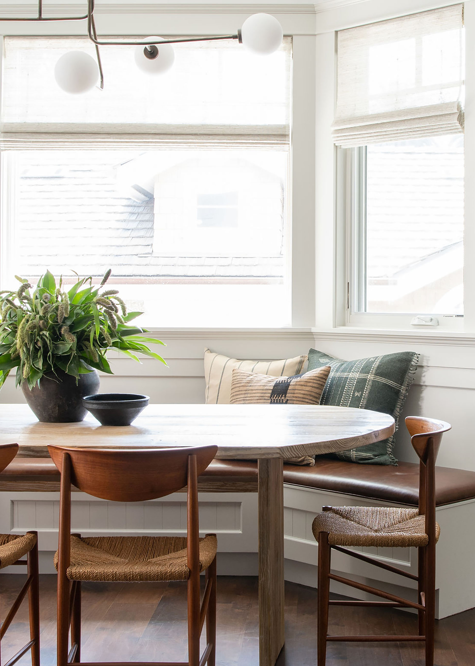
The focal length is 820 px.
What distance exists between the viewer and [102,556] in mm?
2458

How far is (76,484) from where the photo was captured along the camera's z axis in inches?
90.5

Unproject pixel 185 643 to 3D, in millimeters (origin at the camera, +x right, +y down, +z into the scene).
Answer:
(-189, 1097, 2974)

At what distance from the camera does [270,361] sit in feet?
13.6

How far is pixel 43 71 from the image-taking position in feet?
13.8

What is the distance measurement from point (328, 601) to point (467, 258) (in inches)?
71.3

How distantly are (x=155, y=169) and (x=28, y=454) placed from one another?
7.50ft

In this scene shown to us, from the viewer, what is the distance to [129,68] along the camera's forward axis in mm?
4230

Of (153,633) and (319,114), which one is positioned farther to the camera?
(319,114)

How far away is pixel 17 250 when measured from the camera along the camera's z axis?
14.2 feet

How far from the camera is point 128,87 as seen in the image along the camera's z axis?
4.24 meters

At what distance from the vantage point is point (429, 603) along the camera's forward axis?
277 cm

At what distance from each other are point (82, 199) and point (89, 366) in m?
1.73

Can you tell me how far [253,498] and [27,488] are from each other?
0.99 metres

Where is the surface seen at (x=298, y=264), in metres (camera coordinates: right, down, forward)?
(0.32, -0.36, 4.31)

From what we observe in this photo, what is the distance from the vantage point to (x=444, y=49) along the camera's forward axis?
3879mm

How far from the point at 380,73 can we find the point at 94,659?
2.96 meters

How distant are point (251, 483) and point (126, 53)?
2315 millimetres

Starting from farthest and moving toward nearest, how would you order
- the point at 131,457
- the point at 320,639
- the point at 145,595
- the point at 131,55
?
the point at 131,55
the point at 145,595
the point at 320,639
the point at 131,457

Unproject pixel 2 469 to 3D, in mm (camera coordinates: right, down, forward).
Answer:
(-674, 390, 2339)

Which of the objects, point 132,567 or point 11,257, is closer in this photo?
point 132,567

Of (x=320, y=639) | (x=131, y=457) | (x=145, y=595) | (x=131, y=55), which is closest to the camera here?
(x=131, y=457)

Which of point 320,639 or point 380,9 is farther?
point 380,9
